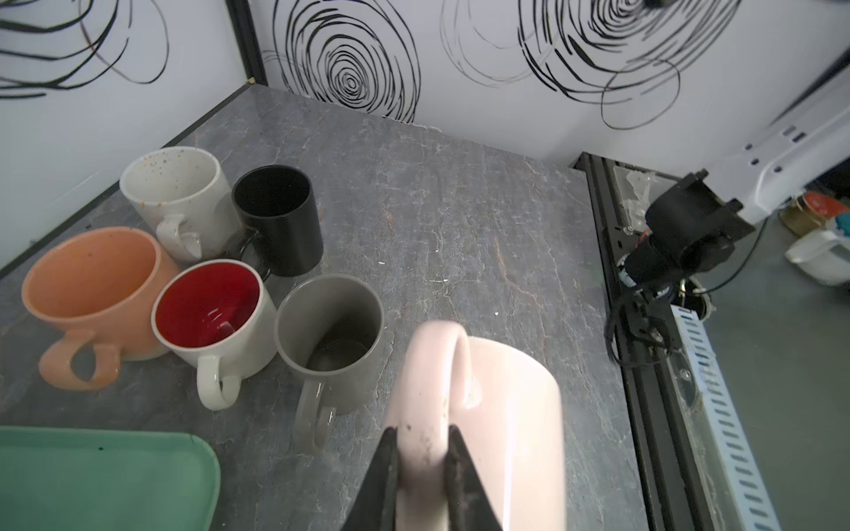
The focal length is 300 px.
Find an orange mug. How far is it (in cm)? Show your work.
Pixel: (93, 286)
Endpoints: (88, 232), (119, 364)
Apparent span = √((119 − 88)² + (364 − 232)²) = 136 px
Actual span ≈ 11.2 cm
Depth = focal length × actual span / apparent span = 300 × 11.2 / 136 = 24.7 cm
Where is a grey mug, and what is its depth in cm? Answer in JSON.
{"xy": [329, 325], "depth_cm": 29.6}
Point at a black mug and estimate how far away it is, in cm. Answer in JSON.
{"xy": [272, 192], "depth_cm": 34.8}
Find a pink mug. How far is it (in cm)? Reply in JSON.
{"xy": [467, 382], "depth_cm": 10.9}
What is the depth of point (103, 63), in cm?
40.2
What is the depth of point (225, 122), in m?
0.527
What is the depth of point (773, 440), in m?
0.336
